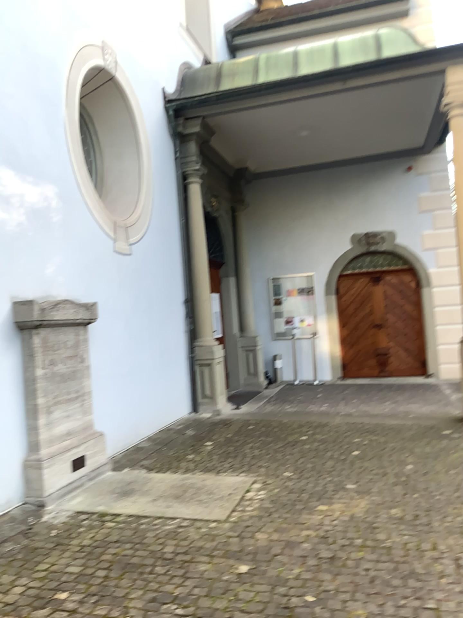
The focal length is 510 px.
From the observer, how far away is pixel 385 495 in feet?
12.3

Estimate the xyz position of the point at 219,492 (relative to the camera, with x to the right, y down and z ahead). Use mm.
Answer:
(-86, 1492, 4020)

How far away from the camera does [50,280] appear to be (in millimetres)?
4309

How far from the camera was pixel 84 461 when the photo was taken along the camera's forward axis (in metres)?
4.19

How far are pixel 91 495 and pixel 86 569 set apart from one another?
1.25 metres

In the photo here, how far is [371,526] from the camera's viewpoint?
323 centimetres

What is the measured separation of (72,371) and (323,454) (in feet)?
8.00

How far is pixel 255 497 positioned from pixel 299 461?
93cm

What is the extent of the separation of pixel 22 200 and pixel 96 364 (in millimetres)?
1559

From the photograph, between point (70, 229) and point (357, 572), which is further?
point (70, 229)

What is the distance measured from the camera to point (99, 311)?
4883 mm

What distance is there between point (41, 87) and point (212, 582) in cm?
388

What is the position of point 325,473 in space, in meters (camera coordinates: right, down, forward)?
(0.80, 1.44, 4.32)

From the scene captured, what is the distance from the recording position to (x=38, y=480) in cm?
386

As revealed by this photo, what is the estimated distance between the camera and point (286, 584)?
255 centimetres

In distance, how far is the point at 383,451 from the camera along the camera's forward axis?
486 cm

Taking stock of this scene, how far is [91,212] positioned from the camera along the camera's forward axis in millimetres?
4887

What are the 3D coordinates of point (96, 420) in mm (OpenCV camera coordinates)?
(-1180, 1037, 4512)

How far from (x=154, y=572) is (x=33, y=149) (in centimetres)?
334
